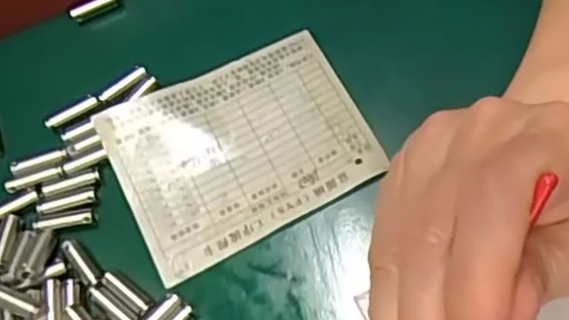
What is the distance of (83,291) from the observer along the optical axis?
1.006 ft

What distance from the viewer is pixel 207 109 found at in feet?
1.102

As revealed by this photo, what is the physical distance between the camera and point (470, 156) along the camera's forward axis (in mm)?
170

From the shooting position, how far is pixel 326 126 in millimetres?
321

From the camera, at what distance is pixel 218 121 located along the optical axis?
333 millimetres

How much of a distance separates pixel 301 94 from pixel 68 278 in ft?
0.417

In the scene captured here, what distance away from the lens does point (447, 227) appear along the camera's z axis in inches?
6.11

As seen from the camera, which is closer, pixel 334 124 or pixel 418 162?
pixel 418 162

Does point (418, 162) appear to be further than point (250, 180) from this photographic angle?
No

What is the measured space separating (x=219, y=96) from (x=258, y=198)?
0.186 ft

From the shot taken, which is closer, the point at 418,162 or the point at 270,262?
the point at 418,162

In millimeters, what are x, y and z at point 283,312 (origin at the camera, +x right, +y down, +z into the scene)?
(1, 63, 290)

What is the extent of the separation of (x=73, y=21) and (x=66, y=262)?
0.128 meters

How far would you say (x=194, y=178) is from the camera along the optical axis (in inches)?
12.73

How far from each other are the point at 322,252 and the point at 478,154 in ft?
0.461

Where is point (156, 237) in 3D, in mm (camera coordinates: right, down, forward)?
(-53, 33, 315)

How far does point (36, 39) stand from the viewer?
37.6 centimetres

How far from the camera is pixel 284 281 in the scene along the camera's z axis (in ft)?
0.971

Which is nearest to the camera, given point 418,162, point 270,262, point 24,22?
point 418,162

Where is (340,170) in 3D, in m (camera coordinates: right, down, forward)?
(0.026, 0.005, 0.309)

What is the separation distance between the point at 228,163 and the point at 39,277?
0.089 m

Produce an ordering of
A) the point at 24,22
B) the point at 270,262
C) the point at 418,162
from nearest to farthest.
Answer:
the point at 418,162 → the point at 270,262 → the point at 24,22

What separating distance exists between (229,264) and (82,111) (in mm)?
104
